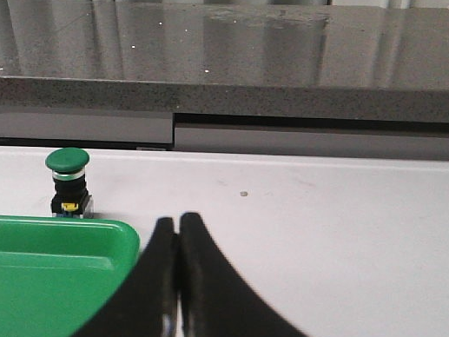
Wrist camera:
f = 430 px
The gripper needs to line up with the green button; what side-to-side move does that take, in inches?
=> left: 4.0 in
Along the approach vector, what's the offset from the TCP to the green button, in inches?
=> 9.8 in
